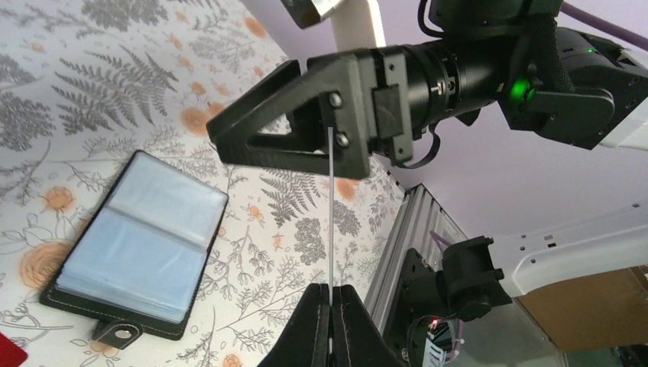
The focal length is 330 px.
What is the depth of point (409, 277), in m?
0.521
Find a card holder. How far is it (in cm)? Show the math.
Pixel: (124, 282)
Edge pixels: (95, 339), (199, 181)
Size in the image = √((199 − 95)² + (339 − 181)²) = 189 px
Physical size ≈ 16.0 cm
Distance = focal length × physical size ÷ size in the image = 330 × 16.0 ÷ 189 = 27.9 cm
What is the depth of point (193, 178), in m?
0.341
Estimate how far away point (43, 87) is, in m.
0.300
